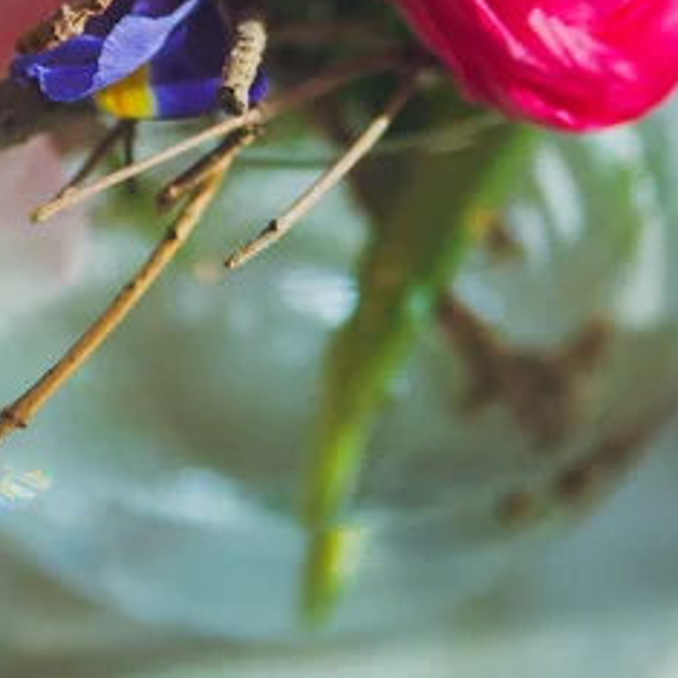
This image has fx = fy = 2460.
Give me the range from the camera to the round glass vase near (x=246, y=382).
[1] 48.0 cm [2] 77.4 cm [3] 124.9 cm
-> 1
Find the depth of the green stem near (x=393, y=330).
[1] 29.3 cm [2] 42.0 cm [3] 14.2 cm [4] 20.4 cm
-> 2
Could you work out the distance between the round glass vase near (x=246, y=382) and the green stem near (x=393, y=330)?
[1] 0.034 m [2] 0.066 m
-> 2
